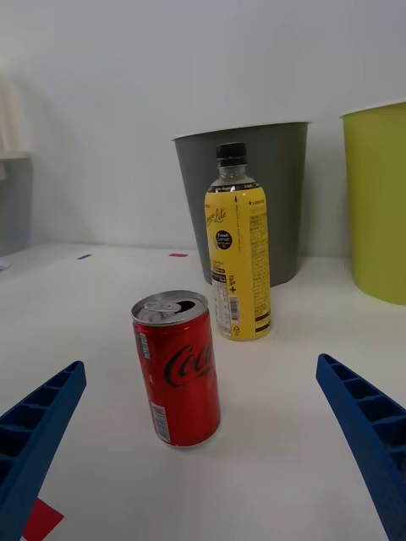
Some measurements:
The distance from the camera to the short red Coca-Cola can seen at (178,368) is 0.214 m.
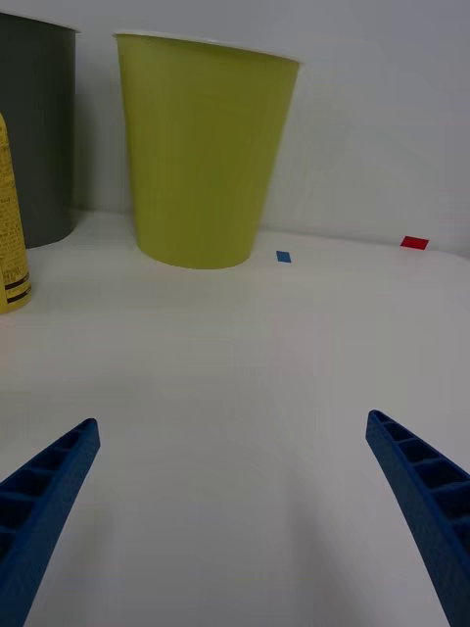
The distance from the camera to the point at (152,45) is 0.344 m.
